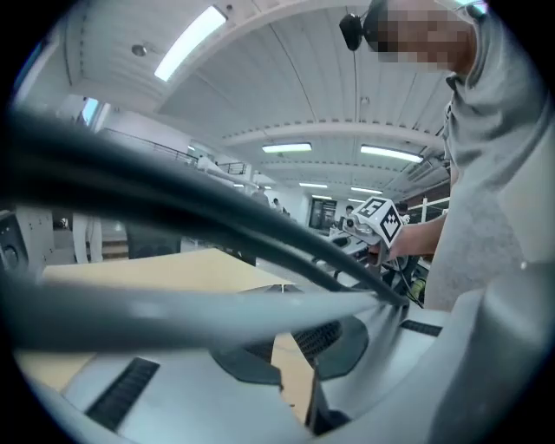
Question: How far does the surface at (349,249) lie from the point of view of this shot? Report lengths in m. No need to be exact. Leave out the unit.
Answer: 0.2

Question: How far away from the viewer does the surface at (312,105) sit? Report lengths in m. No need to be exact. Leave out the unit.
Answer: 1.7

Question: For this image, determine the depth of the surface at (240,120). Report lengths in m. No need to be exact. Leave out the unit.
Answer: 2.3

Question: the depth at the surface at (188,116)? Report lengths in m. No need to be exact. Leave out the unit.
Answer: 2.1

